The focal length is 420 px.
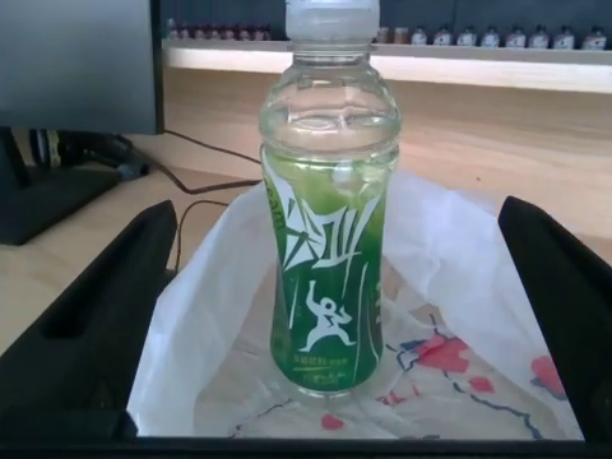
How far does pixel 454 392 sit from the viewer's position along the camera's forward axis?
10.18 inches

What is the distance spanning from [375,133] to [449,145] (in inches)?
11.96

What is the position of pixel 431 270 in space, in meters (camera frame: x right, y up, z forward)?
(0.094, -0.031, 0.311)

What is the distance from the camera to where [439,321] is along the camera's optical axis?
298 millimetres

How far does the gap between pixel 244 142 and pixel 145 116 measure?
16.1 centimetres

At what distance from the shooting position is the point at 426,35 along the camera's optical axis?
62.59 inches

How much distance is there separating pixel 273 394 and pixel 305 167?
0.491 feet

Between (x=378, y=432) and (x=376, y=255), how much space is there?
10.3 centimetres

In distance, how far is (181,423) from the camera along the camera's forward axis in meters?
0.19

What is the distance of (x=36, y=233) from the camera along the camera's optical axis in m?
0.44

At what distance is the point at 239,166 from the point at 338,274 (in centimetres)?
37.9

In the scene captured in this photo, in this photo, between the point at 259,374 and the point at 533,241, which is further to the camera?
the point at 259,374

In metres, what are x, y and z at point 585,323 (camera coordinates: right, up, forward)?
(0.055, -0.018, 0.080)

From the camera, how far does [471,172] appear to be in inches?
17.68

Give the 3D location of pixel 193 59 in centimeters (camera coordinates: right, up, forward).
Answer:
(-10.7, 16.3, 39.9)

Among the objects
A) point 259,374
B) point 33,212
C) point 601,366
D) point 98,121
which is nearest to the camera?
point 601,366

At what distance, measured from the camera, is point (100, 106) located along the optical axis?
1.324ft

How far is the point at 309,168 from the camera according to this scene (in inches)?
6.98

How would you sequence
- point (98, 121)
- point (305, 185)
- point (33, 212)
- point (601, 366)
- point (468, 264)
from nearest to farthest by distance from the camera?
point (601, 366) < point (305, 185) < point (468, 264) < point (98, 121) < point (33, 212)

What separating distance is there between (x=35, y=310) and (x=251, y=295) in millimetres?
188

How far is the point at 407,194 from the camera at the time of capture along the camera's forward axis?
31.7 centimetres

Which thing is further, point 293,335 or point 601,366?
point 293,335

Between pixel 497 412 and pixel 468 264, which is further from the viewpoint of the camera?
pixel 468 264
